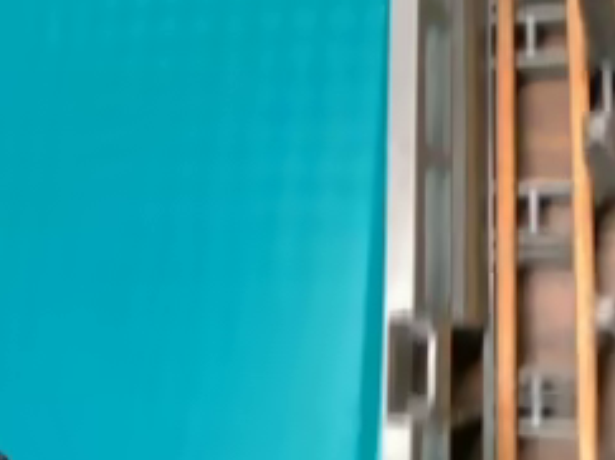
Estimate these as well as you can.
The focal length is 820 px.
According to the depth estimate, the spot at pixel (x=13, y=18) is forty-two centimetres from the camera.
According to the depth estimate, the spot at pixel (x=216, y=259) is thirty-five centimetres from the camera.
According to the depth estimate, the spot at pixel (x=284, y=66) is thirty-six centimetres from the camera.
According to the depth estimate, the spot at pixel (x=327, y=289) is thirty-three centimetres from the camera.
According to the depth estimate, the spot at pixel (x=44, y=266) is thirty-eight centimetres from the camera.
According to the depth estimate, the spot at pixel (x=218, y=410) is thirty-four centimetres from the camera.
